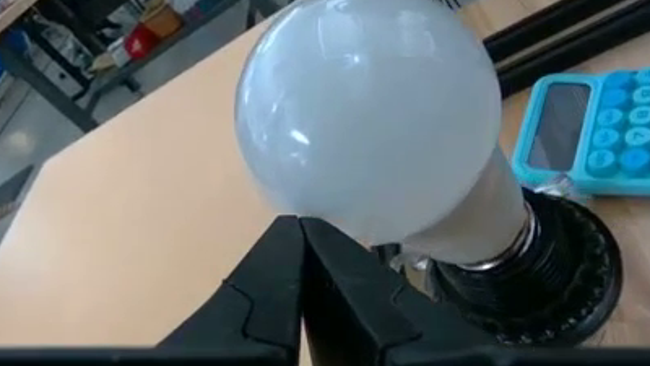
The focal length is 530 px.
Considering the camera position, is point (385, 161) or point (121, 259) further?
point (121, 259)

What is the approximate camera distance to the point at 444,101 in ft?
0.386

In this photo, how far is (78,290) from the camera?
687mm

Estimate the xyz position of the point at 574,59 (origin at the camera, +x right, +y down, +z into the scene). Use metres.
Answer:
(0.210, -0.106, 0.472)

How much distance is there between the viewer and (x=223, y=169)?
68.0 cm

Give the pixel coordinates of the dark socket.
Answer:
(541, 280)

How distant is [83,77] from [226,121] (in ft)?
8.655

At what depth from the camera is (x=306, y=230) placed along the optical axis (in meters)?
0.098

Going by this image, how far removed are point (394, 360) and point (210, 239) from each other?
0.558 meters

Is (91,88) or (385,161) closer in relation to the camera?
(385,161)

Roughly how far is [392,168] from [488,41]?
1.516ft

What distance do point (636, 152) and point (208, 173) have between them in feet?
1.587

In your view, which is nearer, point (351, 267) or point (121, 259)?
point (351, 267)

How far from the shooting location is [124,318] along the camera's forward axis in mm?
595

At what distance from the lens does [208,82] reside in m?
0.895

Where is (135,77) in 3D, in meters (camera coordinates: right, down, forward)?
(-1.092, -0.606, 2.884)

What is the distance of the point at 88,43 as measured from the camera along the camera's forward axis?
283.2cm

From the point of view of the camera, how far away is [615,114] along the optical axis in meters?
0.393
